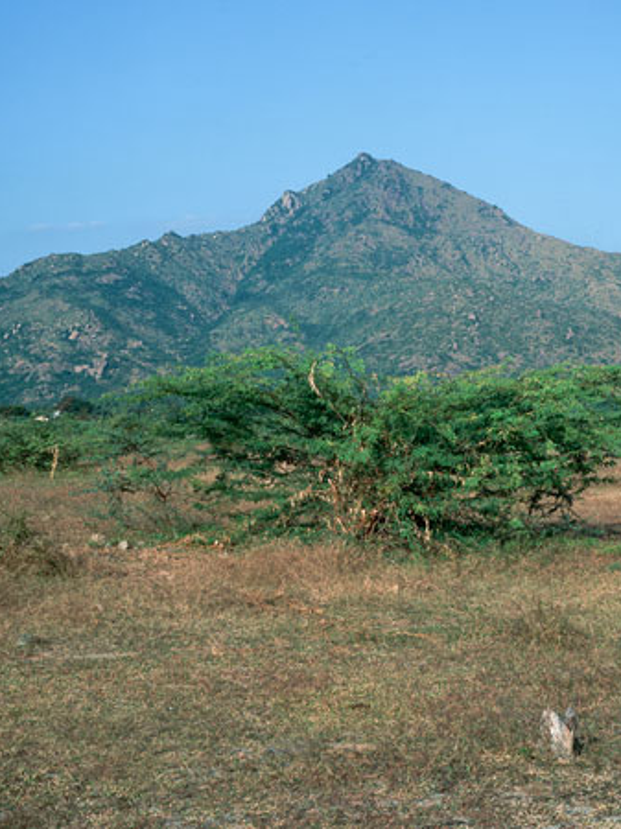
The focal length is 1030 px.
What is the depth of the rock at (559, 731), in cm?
523.0
